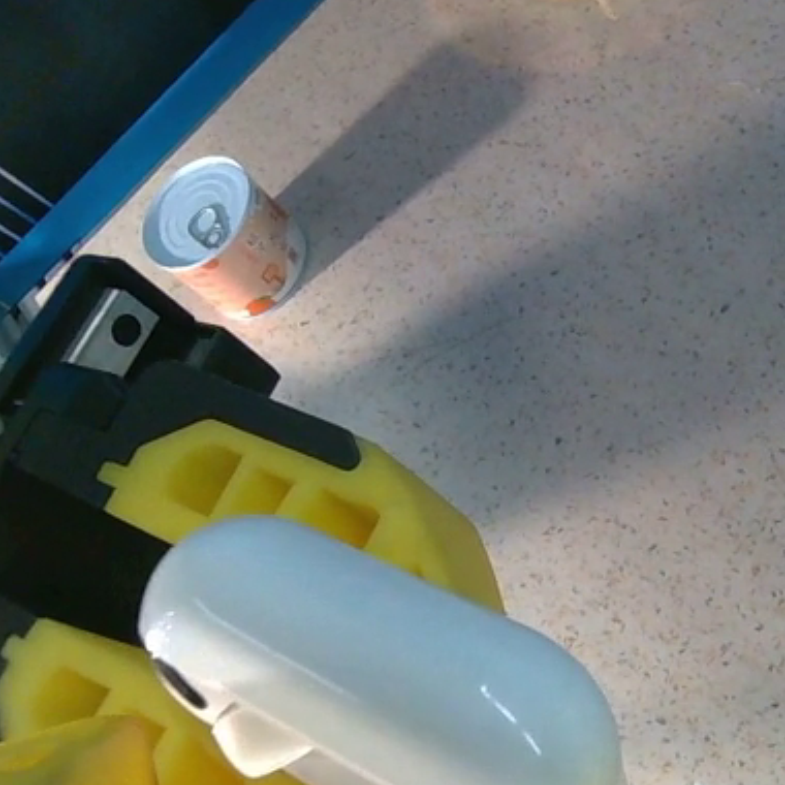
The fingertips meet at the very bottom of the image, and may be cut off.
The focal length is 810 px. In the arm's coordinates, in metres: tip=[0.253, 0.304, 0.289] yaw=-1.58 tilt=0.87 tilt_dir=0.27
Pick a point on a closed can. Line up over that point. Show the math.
Closed can: at (222, 236)
Where the gripper would land: (523, 756)
Offset right in the image ≈ -0.245 m
Offset up in the image ≈ 0.280 m
Image right, in the arm's axes = (cos(yaw), sin(yaw)) = (cos(-1.58), sin(-1.58)) = (-0.009, -1.000)
Image up, in the arm's axes = (-sin(yaw), cos(yaw)) = (1.000, -0.009)
Move = offset right × image right + offset up × image up = -0.245 × (-0.009, -1.000) + 0.280 × (1.000, -0.009) = (0.282, 0.242) m
Goal = tip + move = (0.253, 0.304) + (0.282, 0.242) = (0.535, 0.546) m
Length of the move = √(0.282² + 0.242²) = 0.372 m
Already lined up (within 0.02 m)? 0.372 ≥ 0.02, so no
